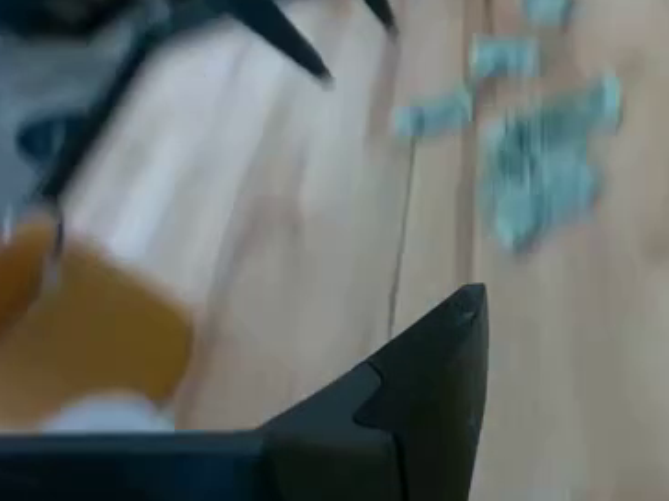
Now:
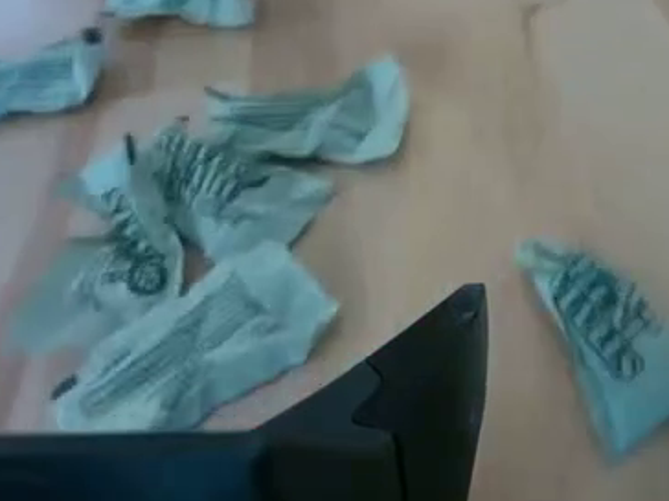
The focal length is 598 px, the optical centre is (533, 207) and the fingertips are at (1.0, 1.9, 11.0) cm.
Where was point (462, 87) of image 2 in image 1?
[648, 85]
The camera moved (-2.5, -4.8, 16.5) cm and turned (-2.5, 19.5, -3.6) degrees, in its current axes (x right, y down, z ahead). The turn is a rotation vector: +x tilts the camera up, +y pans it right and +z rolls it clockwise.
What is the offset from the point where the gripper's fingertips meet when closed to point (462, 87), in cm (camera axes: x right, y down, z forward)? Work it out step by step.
Match in image 1: (648, 85)
Lens distortion: small, but the shift is too small to rely on once the turn is undone
Estimated depth ≈ 17.8 cm
Right of the camera = (x - centre x) · depth / focal length = (462 - 533) · 17.8 / 598 = -2.1 cm
Down from the camera = (y - centre y) · depth / focal length = (87 - 207) · 17.8 / 598 = -3.6 cm
From the fingertips = (right, down, depth) - fingertips = (-2.1, -3.6, 17.8) - (1.0, 1.9, 11.0) = (-3.1, -5.5, 6.8) cm
Between the fingers? no
